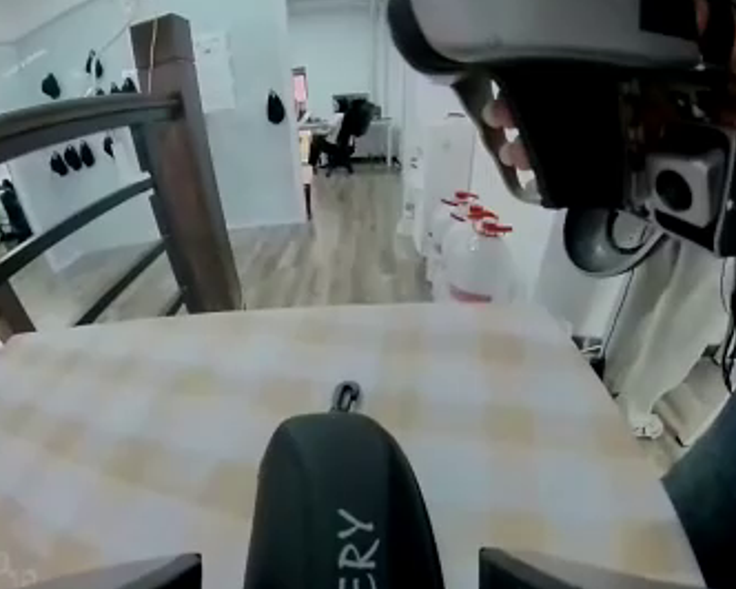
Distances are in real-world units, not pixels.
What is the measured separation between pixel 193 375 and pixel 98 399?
8.2cm

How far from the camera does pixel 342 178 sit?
5.38 m

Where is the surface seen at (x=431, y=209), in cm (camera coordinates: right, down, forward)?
(41.8, -57.8, 228.7)

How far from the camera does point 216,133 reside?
277.8cm

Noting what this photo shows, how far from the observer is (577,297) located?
1242 mm

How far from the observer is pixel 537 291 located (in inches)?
52.51

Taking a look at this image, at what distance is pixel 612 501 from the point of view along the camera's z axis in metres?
0.13

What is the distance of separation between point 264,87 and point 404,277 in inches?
78.43

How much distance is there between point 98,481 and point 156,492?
46 mm

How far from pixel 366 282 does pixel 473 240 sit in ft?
2.80

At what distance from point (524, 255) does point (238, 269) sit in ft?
6.13

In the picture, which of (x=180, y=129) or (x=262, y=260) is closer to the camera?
(x=180, y=129)

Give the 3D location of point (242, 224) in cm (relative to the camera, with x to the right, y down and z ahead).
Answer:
(-119.3, -71.2, 320.8)

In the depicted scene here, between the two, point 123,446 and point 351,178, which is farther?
point 351,178

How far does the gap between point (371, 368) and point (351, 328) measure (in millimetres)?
52

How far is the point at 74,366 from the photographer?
0.24 m

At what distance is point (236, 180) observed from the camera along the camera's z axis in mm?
2998

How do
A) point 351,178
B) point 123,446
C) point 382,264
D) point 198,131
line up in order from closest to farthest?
point 123,446
point 198,131
point 382,264
point 351,178

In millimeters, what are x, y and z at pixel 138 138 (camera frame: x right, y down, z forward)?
(-602, -461, 806)

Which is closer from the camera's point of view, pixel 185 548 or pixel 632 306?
pixel 185 548

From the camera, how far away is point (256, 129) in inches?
110.46

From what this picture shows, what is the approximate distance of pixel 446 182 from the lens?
218.7 centimetres

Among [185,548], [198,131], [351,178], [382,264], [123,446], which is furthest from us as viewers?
[351,178]
